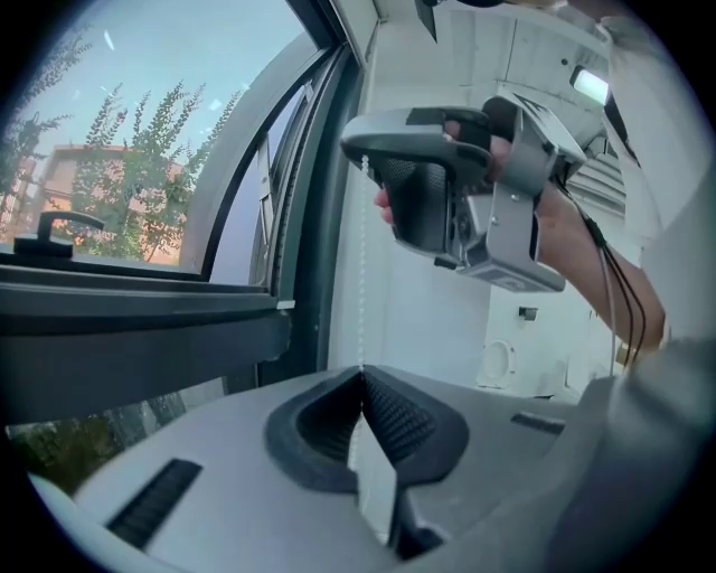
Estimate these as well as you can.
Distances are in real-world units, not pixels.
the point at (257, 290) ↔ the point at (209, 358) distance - 3.8 inches
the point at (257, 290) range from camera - 7.5 inches
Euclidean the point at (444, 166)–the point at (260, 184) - 12.1 inches
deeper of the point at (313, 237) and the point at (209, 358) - the point at (313, 237)
